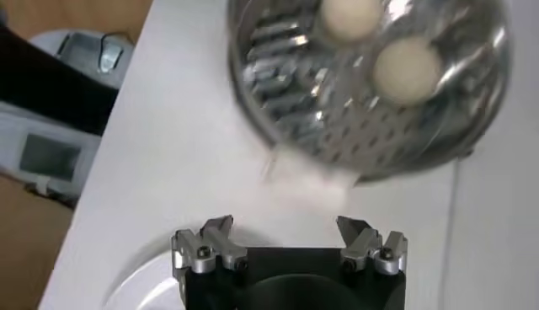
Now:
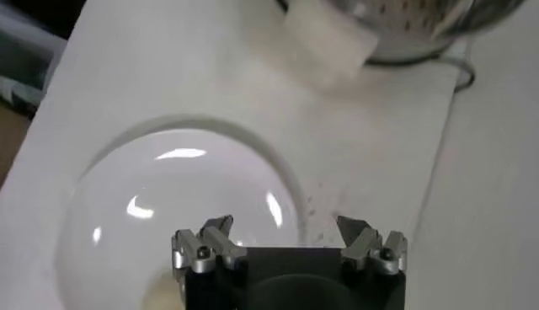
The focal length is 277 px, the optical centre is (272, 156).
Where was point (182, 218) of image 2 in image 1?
out of view
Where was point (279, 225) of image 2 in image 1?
out of view
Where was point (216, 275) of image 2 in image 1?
on the gripper
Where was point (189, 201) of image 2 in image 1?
hidden
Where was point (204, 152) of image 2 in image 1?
hidden
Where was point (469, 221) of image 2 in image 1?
[509, 288]
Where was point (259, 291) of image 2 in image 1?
on the gripper
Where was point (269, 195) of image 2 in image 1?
hidden
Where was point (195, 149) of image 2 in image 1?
hidden
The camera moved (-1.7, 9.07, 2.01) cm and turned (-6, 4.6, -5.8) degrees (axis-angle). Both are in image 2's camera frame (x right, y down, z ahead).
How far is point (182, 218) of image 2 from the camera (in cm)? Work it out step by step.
In image 1: out of view, so can't triangulate
Estimated depth ~ 38.8 cm
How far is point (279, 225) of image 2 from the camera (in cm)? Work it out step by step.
In image 1: out of view, so can't triangulate
Estimated depth ~ 41.3 cm
